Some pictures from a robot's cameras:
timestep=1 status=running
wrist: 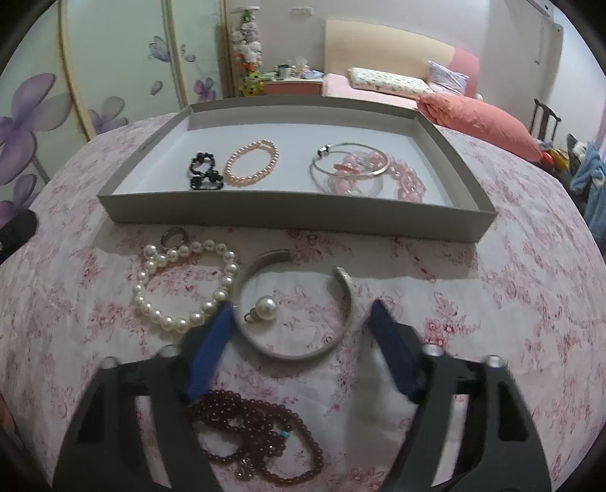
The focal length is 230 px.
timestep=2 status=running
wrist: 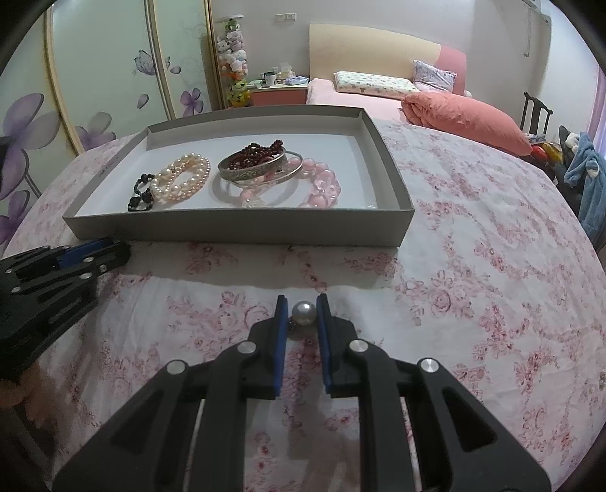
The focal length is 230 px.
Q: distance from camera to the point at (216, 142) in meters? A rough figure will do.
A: 0.27
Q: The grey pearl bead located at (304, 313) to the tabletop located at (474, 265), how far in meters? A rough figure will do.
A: 0.13
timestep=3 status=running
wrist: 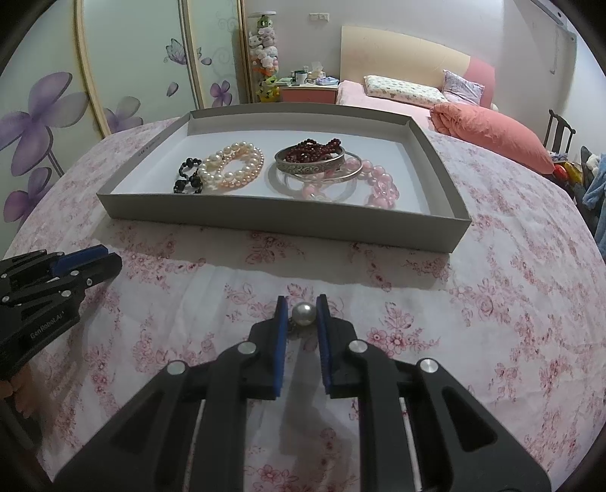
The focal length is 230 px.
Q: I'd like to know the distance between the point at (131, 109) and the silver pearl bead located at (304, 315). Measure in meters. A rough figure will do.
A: 1.27
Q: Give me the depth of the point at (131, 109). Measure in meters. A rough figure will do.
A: 0.76
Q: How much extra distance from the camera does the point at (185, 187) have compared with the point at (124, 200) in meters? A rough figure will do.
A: 0.04
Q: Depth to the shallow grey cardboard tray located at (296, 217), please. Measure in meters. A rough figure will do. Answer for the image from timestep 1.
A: 0.15
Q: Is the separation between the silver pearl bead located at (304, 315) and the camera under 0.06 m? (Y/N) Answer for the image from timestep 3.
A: N
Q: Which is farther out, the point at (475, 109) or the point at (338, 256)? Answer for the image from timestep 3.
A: point at (475, 109)
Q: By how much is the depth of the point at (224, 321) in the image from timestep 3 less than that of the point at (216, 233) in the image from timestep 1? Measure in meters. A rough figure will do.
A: 0.03
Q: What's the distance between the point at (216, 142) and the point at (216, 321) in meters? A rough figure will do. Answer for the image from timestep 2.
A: 0.24
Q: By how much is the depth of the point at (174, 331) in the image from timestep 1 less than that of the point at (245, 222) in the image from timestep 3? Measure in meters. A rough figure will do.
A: 0.05
